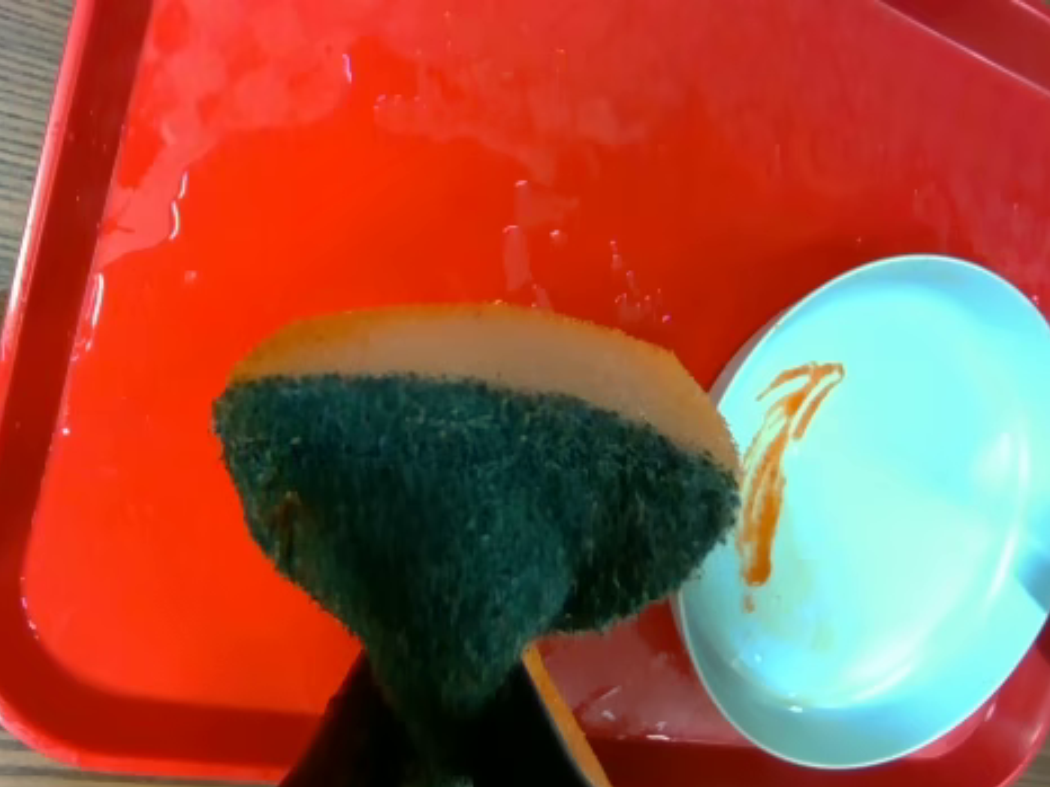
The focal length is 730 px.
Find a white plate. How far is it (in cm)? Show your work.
Pixel: (855, 655)
Endpoints: (840, 768), (933, 258)
Size in pixels = √((933 - 840)² + (768 - 258)²) = 518 px
Real size ≈ 19.0 cm
Depth = focal length · real size / size in pixels = 730 · 19.0 / 518 = 26.8 cm
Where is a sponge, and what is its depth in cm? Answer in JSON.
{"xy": [478, 449], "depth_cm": 7.3}
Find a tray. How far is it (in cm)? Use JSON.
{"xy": [634, 161], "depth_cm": 23.1}
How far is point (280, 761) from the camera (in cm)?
21.0
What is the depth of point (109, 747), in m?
0.194
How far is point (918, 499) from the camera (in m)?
0.284
